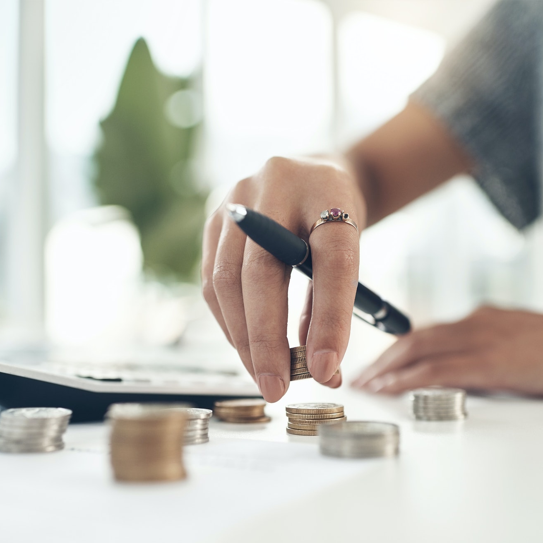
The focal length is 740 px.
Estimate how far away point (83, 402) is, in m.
0.342
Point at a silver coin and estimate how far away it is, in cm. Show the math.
Pixel: (359, 452)
Endpoints: (319, 451), (398, 452)
Size in the image = √((398 - 319)² + (452 - 451)²) = 79 px
Real size ≈ 2.9 cm
Distance = focal length · real size / size in the image = 740 · 2.9 / 79 = 27.2 cm
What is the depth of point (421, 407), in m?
0.372
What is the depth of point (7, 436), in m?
0.277
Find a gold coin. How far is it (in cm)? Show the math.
Pixel: (316, 416)
Endpoints: (288, 416), (344, 415)
Size in the image = √((344 - 288)² + (416 - 415)²) = 56 px
Real size ≈ 2.4 cm
Distance = focal length · real size / size in the image = 740 · 2.4 / 56 = 31.7 cm
